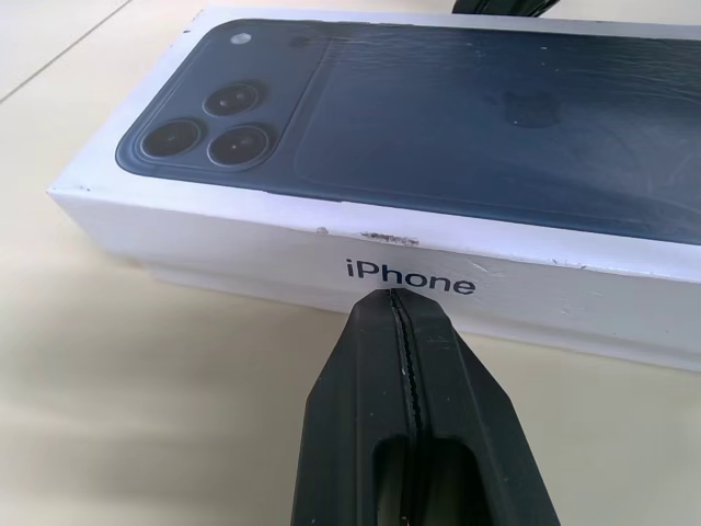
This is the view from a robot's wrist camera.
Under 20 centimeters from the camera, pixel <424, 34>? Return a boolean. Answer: true
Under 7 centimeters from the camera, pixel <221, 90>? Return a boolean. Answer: false
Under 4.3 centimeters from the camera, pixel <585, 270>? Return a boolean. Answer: false
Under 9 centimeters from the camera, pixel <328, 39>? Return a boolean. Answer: false
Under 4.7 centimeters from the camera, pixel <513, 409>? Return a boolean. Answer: false
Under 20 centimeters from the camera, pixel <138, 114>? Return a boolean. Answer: true
